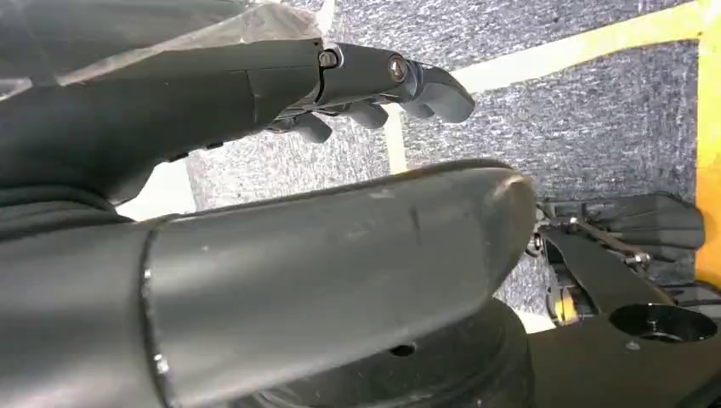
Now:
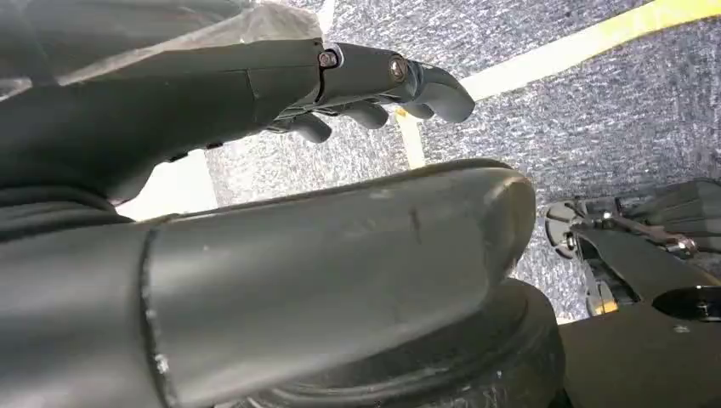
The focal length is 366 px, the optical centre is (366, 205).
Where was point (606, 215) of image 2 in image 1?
[572, 219]
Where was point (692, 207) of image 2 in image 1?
[649, 218]
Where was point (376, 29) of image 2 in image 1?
[364, 11]
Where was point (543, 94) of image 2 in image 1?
[525, 97]
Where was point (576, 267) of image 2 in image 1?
[540, 264]
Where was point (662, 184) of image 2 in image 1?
[626, 194]
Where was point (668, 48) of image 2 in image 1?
[645, 65]
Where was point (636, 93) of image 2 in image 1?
[611, 105]
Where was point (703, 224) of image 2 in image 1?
[657, 235]
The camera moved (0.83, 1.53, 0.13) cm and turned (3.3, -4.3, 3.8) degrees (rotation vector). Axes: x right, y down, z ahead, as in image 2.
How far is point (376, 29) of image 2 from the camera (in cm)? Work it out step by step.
Same point in image 1: (364, 11)
Lens distortion: small
With the camera's turn undone = (364, 11) rotated by (-3.3, 4.3, -3.8) degrees = (379, 37)
Shift in y = 37 - 29 = 8 px, too small to triangulate
Estimated depth ≈ 75.2 cm
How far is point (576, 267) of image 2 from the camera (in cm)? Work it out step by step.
Same point in image 1: (540, 264)
Lens distortion: small
With the camera's turn undone = (540, 264) rotated by (-3.3, 4.3, -3.8) degrees = (582, 275)
Shift in y = 275 - 267 = 8 px, too small to triangulate
Estimated depth ≈ 60.3 cm
